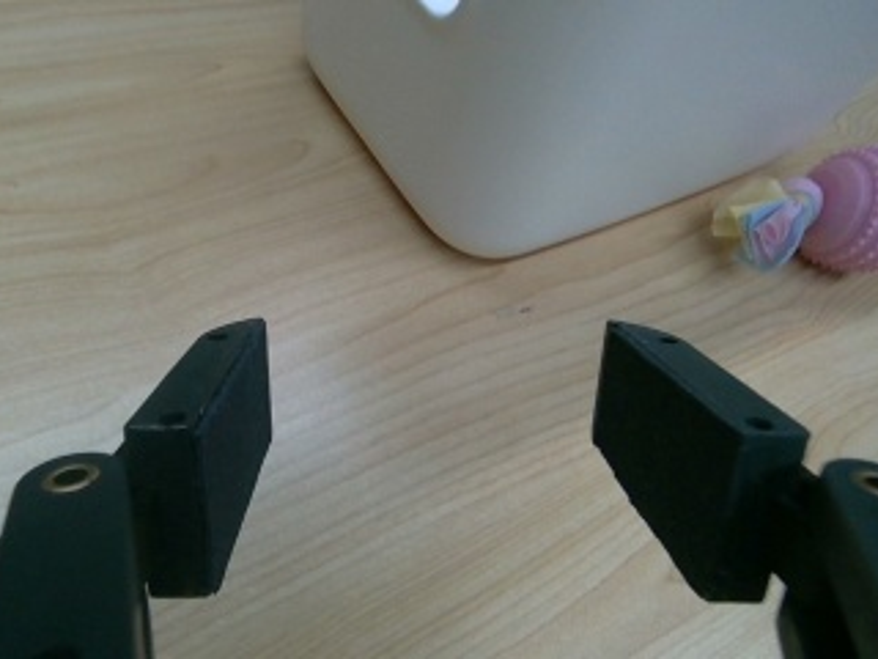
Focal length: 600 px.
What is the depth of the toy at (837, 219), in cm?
26.9
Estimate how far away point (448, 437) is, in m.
0.204
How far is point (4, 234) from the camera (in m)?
0.213
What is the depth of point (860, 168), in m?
0.254
